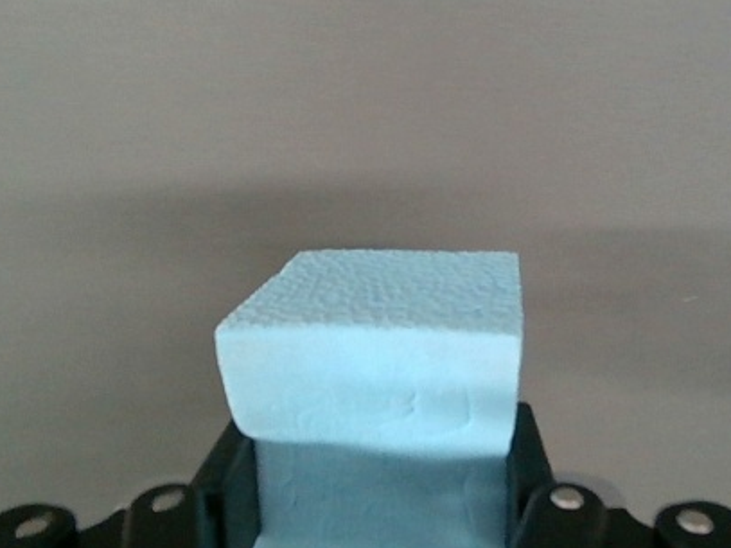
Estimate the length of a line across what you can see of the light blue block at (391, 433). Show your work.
Physical size ≈ 5.4 cm
Edges: (242, 430), (510, 436)
Size in pixels = sqrt((510 - 242)^2 + (436 - 430)^2) = 268 px
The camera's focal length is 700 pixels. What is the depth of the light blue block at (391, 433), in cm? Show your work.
Distance = focal length * physical size / size in pixels = 700 * 5.4 / 268 = 14.1 cm
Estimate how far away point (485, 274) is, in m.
0.169
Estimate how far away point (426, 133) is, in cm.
29.5
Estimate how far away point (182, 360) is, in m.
0.333
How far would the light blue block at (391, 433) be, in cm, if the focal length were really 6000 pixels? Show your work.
Distance = focal length * physical size / size in pixels = 6000 * 5.4 / 268 = 120.9 cm
